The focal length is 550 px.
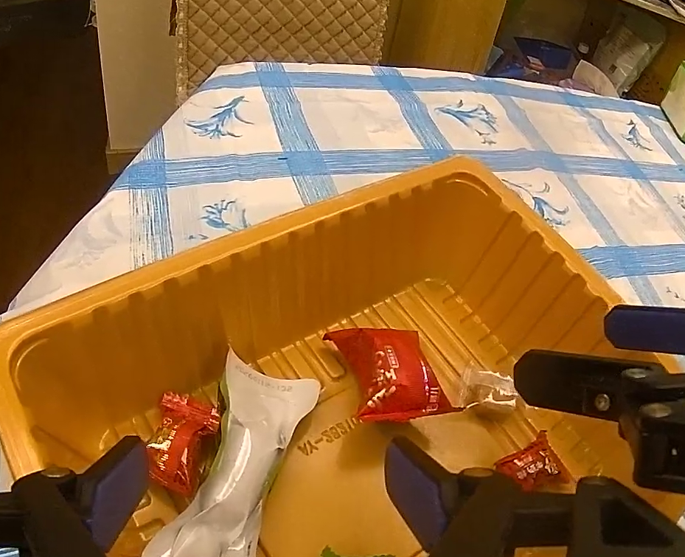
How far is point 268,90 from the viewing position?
0.441 meters

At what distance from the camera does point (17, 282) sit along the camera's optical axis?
1.134 metres

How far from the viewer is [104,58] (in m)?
1.191

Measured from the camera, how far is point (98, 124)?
1568 millimetres

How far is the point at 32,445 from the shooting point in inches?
6.19

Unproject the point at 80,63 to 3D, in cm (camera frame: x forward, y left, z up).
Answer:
(182.8, 97.5, 85.0)

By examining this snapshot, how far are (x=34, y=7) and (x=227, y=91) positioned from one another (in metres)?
2.529

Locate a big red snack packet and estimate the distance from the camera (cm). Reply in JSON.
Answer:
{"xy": [388, 374], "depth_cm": 24.1}

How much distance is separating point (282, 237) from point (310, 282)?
3.4cm

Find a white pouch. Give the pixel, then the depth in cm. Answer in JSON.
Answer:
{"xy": [244, 474], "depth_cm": 20.8}

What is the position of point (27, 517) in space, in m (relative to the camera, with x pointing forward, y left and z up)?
(0.073, 0.051, -0.039)

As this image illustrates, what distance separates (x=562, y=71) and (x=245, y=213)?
1.122 meters

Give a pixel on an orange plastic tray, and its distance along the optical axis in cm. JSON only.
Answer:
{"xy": [355, 230], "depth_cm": 26.8}

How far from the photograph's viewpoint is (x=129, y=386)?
0.226m

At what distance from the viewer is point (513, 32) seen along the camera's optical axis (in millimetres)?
1312

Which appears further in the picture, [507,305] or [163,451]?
[507,305]

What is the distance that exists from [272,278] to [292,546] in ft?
0.393

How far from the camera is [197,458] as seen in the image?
217mm

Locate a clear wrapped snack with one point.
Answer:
(484, 389)

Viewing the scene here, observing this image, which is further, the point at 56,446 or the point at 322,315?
the point at 322,315

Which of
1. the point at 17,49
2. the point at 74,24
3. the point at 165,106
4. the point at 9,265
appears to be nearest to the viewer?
the point at 9,265
